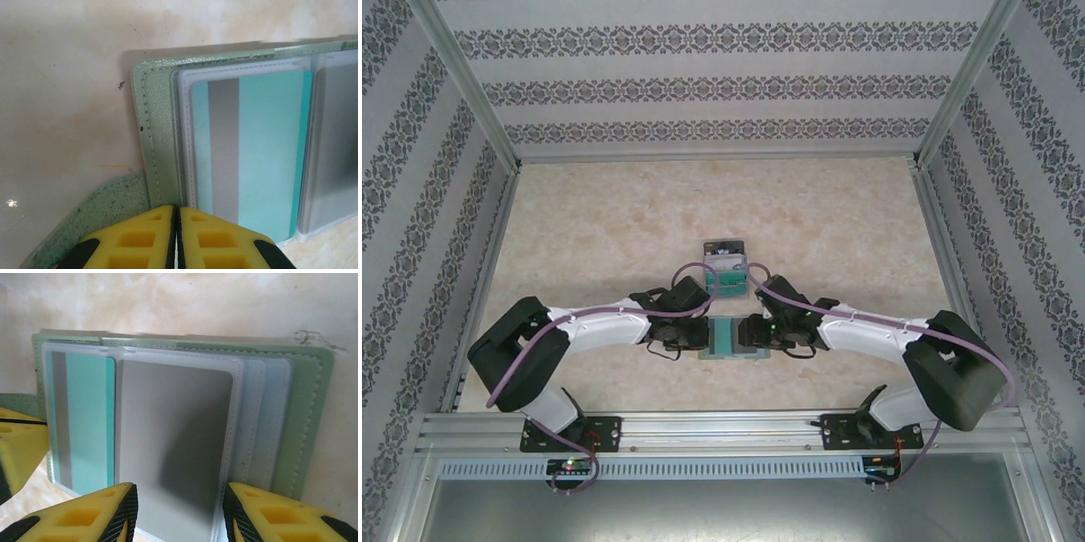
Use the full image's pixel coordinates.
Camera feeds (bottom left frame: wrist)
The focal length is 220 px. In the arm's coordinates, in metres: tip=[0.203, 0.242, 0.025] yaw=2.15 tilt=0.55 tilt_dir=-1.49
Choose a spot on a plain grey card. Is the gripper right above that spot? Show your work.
Plain grey card: pixel (173, 429)
Spot straight below the gripper: (189, 483)
Gap right in the image ~ -0.007 m
Gap up in the image ~ 0.025 m
Image right, in the arm's axes = (cos(yaw), sin(yaw)) = (cos(2.15), sin(2.15)) = (-0.547, 0.837)
Image up, in the arm's axes = (-sin(yaw), cos(yaw)) = (-0.837, -0.547)
Move = gap right * image right + gap up * image up = -0.007 * (-0.547, 0.837) + 0.025 * (-0.837, -0.547) = (-0.017, -0.020) m
Target = tip + move = (0.203, 0.242) + (-0.017, -0.020) = (0.186, 0.222) m
Distance to move = sqrt((-0.017)**2 + (-0.020)**2) = 0.026 m
Lined up (within 0.02 m)? 0.026 >= 0.02, so no
